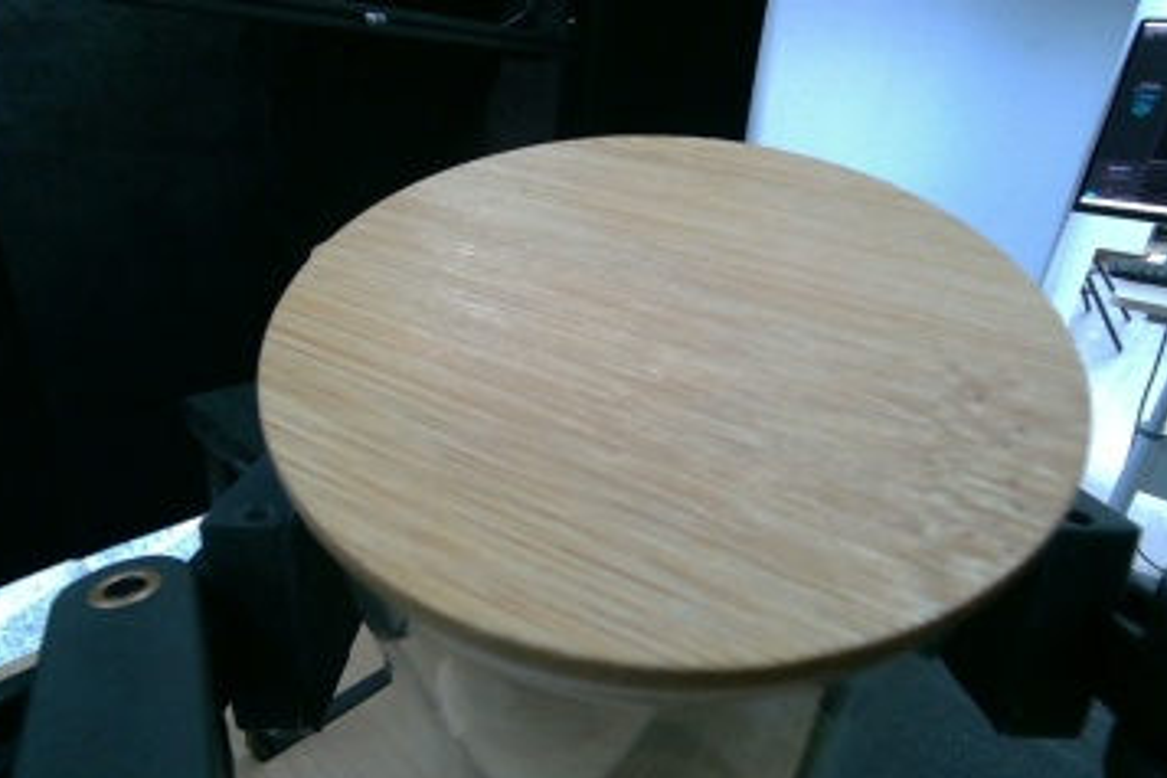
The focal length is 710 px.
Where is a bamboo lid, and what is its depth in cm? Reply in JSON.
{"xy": [675, 400], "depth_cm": 6.6}
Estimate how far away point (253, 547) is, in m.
0.069
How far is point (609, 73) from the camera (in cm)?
147.7
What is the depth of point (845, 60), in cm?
157.0
